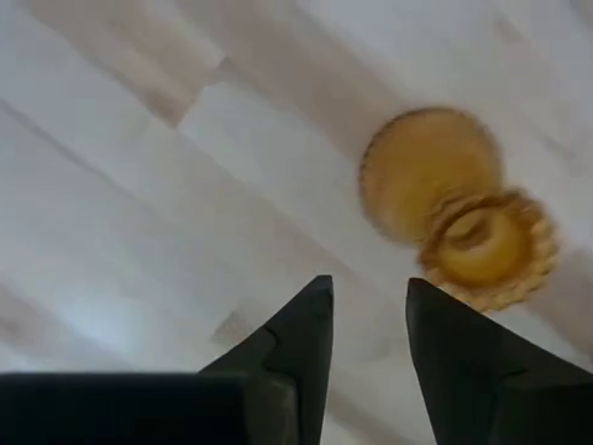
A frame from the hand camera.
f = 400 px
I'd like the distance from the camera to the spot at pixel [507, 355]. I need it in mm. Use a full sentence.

The camera sees the spot at pixel [507, 355] at a depth of 61 millimetres.

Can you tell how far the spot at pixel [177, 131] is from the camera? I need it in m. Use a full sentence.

Looking through the camera, the spot at pixel [177, 131] is about 0.190 metres away.

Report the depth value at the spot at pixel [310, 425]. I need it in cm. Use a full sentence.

From the lens, the spot at pixel [310, 425] is about 7.3 centimetres away.

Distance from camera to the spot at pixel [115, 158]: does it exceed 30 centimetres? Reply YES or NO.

NO

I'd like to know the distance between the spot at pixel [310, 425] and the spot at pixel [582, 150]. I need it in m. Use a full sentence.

Measured point to point, the spot at pixel [310, 425] and the spot at pixel [582, 150] are 0.166 metres apart.

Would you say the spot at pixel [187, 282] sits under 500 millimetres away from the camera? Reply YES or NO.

YES

